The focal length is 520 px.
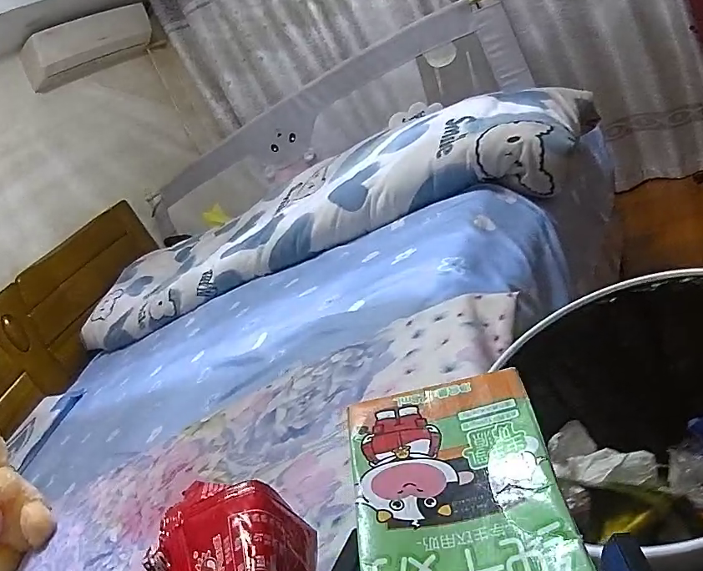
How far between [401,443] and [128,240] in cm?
270.4

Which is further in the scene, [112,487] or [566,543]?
[112,487]

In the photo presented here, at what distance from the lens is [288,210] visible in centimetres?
142.0

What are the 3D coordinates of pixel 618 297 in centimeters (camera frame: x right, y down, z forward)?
(16.2, 0.3, 28.8)

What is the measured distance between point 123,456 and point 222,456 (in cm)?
48.4

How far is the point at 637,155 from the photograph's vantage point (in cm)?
204.0

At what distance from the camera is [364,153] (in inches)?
51.09

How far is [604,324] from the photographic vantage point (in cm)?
29.3

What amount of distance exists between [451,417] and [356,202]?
103.4 cm

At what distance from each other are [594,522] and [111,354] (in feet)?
7.040

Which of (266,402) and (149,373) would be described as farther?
(149,373)

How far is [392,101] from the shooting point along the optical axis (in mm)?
1729

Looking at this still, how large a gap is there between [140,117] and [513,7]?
6.877 feet

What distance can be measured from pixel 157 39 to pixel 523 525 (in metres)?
3.486

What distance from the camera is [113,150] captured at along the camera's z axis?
264.0 centimetres

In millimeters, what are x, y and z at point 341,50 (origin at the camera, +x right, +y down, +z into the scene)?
(-116, -1196, 2435)

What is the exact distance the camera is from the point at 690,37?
5.364 feet

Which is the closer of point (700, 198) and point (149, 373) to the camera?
point (149, 373)

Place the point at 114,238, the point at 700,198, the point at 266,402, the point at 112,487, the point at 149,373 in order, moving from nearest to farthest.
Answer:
the point at 266,402 < the point at 112,487 < the point at 149,373 < the point at 700,198 < the point at 114,238

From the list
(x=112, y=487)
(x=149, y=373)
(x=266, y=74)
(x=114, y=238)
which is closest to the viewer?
(x=112, y=487)

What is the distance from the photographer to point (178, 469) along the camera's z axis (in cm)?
49.8

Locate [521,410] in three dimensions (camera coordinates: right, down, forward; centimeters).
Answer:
(4.0, 2.9, 11.5)

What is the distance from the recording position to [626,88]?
191.4 cm
